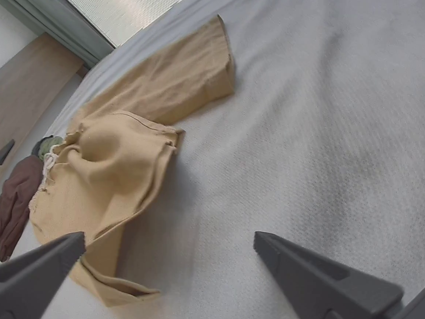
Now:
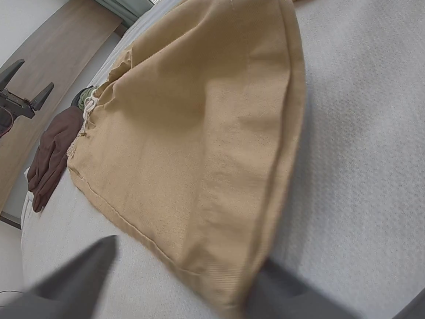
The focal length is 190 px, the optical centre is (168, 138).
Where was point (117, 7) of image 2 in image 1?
[79, 49]
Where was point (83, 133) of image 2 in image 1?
[44, 188]
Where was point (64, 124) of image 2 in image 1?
[25, 174]
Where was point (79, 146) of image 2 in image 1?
[40, 202]
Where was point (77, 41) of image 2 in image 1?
[39, 82]
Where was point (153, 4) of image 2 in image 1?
[112, 48]
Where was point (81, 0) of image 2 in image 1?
[45, 41]
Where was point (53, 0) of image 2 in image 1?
[18, 37]
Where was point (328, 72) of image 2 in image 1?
[217, 184]
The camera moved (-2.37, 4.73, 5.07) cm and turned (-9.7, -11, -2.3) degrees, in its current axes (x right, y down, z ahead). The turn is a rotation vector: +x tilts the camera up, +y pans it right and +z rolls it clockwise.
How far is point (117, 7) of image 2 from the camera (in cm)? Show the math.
Match in image 1: (79, 49)
Lens distortion: too large to triangulate
Depth ≈ 116.6 cm
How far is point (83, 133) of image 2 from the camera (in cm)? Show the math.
Match in image 1: (44, 188)
Lens distortion: too large to triangulate
Depth ≈ 40.3 cm
